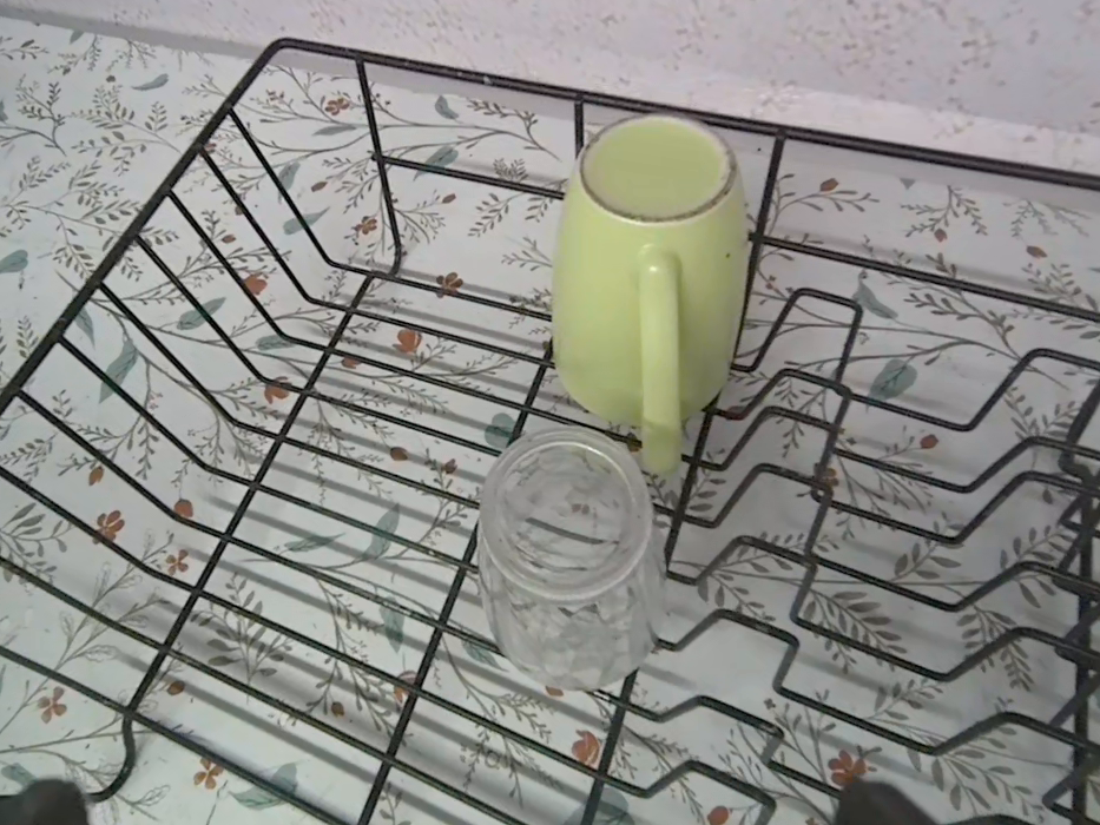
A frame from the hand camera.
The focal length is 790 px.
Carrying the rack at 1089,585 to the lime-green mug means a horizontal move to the left in the frame.
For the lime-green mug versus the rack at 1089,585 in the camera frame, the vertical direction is up.
